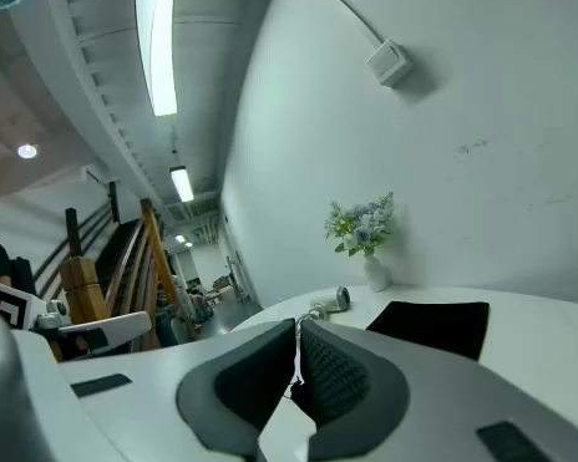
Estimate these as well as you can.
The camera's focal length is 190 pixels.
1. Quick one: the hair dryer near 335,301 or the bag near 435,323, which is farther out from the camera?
The hair dryer
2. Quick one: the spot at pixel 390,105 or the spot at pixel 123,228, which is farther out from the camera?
The spot at pixel 123,228
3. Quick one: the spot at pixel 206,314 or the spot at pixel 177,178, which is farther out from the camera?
The spot at pixel 206,314
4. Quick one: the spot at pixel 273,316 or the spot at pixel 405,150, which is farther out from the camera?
The spot at pixel 273,316
